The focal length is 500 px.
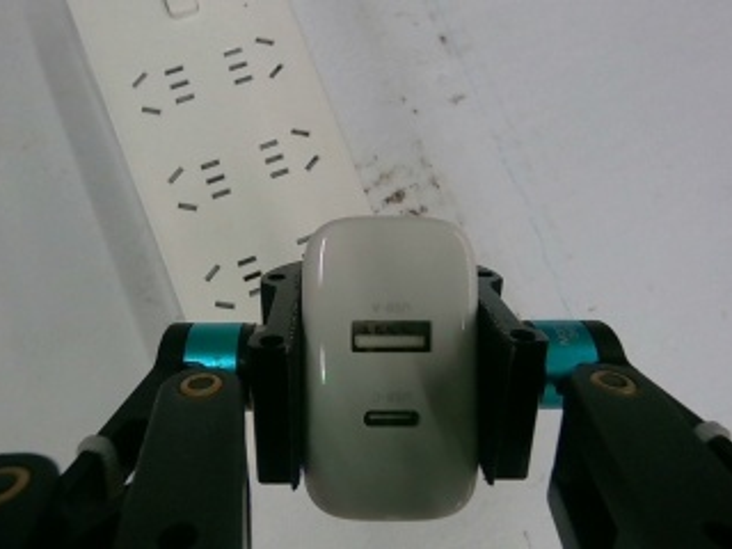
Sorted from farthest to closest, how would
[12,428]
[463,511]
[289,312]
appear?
[463,511]
[12,428]
[289,312]

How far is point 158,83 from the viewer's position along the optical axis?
0.195 meters

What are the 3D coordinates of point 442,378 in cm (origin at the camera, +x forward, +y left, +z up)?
(8.6, -1.3, -1.8)

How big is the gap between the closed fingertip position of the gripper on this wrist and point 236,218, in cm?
10.3

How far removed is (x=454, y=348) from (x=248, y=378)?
0.115ft

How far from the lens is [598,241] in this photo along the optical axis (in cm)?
25.9

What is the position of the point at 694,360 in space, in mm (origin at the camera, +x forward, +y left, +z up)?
(263, -164, -43)

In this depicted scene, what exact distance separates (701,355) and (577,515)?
0.784ft

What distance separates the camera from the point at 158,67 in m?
0.195

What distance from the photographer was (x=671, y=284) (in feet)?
0.868

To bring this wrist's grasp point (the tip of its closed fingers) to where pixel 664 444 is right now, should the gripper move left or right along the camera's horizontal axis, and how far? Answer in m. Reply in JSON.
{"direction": "right", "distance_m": 0.036}

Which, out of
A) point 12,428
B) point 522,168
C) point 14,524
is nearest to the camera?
point 14,524

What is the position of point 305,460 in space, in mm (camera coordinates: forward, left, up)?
(87, 11, -33)

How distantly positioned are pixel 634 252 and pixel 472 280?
0.211 metres

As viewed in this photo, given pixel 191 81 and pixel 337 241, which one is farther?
pixel 191 81

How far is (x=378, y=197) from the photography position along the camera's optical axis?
239 mm

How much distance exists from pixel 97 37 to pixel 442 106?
158 mm

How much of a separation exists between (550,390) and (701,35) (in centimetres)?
29.0

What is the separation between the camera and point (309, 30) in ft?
0.788

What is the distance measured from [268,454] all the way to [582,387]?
0.159 feet

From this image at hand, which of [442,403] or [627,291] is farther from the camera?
[627,291]

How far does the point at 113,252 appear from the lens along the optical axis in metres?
0.212

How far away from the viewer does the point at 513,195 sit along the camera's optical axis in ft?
0.830

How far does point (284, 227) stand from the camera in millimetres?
200

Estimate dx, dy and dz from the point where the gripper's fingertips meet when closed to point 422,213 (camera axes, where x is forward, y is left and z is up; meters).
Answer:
(0.129, -0.027, 0.035)

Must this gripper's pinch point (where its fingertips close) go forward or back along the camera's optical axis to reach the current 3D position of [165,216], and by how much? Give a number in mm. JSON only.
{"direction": "forward", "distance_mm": 79}
